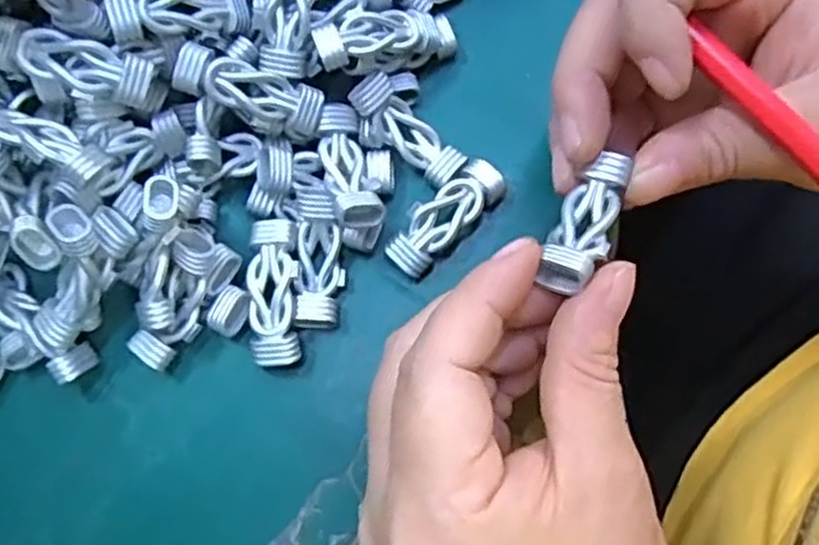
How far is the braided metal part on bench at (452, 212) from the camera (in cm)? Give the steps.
Edges: (393, 266), (494, 167)
True size: about 4.7 cm
Size in pixels = sqrt((494 - 393)^2 + (266 - 167)^2) = 141 px
Focal length: about 760 px
Distance = focal length * true size / size in pixels = 760 * 4.7 / 141 = 25.3 cm
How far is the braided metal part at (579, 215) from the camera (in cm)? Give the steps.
Edges: (619, 153), (557, 294)
True size: about 4.2 cm
Size in pixels = sqrt((619 - 557)^2 + (294 - 153)^2) = 154 px
Distance = focal length * true size / size in pixels = 760 * 4.2 / 154 = 20.7 cm
